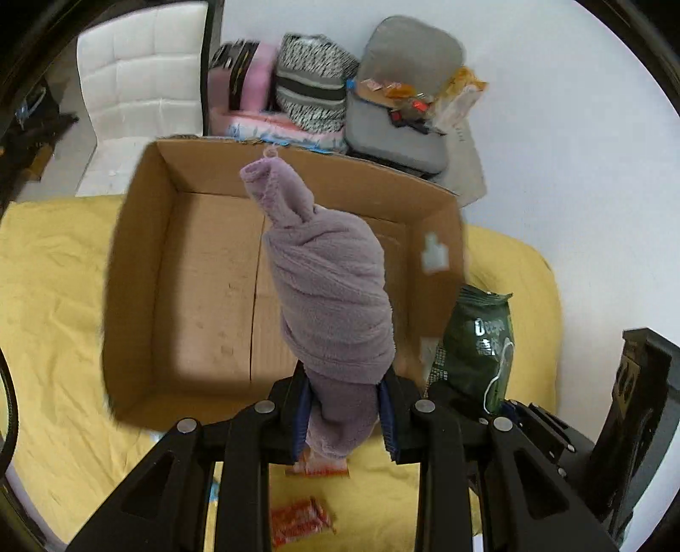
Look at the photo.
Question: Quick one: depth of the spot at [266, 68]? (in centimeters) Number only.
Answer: 59.1

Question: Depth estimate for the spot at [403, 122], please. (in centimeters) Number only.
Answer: 78.5

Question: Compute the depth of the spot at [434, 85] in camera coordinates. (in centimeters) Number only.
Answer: 74.0

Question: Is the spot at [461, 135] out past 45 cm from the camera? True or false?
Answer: true

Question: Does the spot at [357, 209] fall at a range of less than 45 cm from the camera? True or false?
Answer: true

